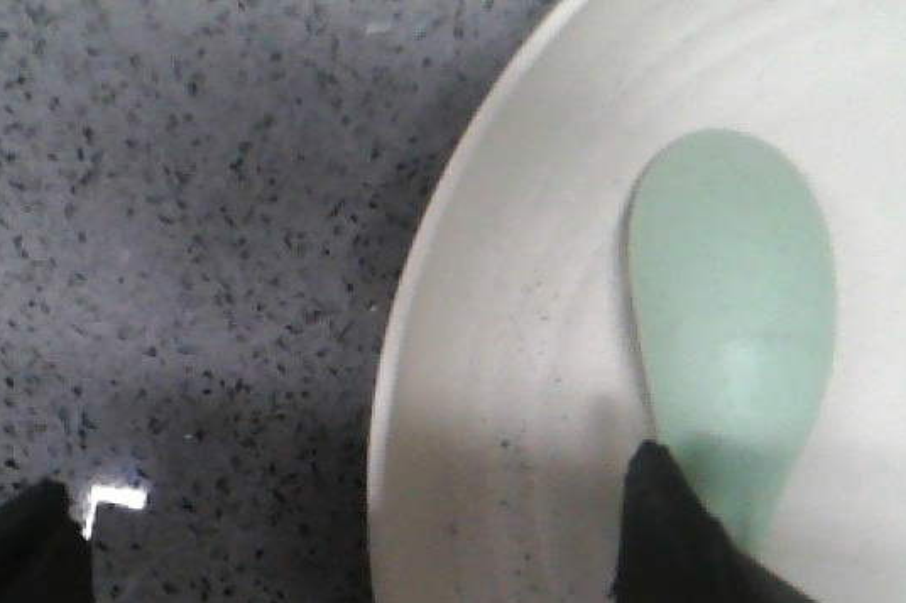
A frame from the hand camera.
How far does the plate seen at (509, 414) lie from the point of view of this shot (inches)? approx. 6.0 inches
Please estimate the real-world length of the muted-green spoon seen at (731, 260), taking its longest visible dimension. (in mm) approx. 68 millimetres
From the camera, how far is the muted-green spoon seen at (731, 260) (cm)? approx. 13.8 centimetres
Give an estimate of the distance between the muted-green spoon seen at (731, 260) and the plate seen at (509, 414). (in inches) approx. 1.8 inches
